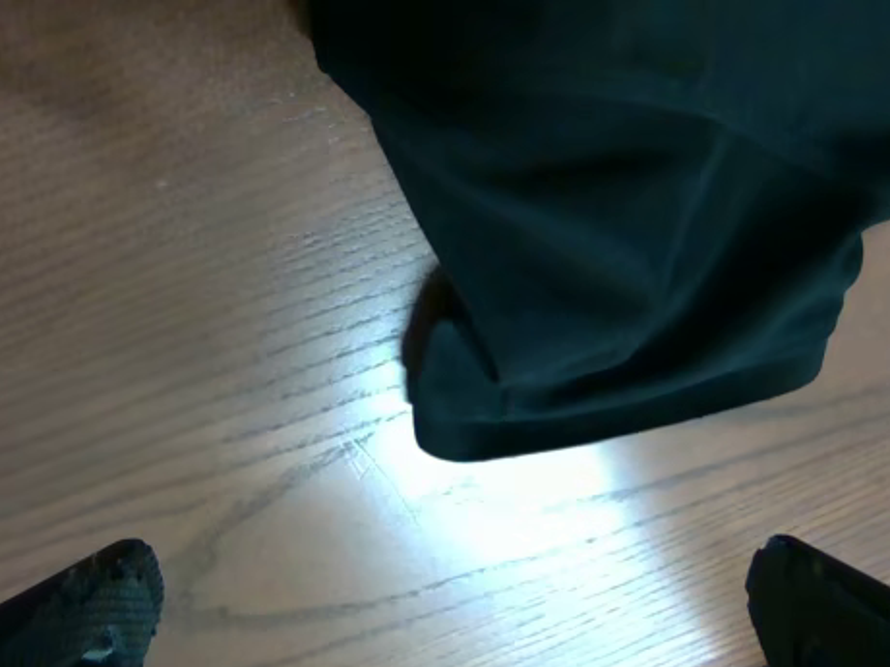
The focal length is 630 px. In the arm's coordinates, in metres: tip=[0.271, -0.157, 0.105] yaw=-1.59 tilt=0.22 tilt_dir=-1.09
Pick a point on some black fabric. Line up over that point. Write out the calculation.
Black fabric: at (652, 151)
Going straight down, the gripper lands at: (385, 331)
Offset right in the image ≈ 0.078 m
Offset up in the image ≈ 0.057 m
Image right, in the arm's axes = (cos(yaw), sin(yaw)) = (cos(-1.59), sin(-1.59)) = (-0.019, -1.000)
Image up, in the arm's axes = (-sin(yaw), cos(yaw)) = (1.000, -0.019)
Move = offset right * image right + offset up * image up = 0.078 * (-0.019, -1.000) + 0.057 * (1.000, -0.019) = (0.056, -0.079) m
Target = tip + move = (0.271, -0.157) + (0.056, -0.079) = (0.327, -0.236) m
Length of the move = sqrt(0.056^2 + (-0.079)^2) = 0.097 m
Lined up to begin with (within 0.02 m)? 0.097 >= 0.02, so no
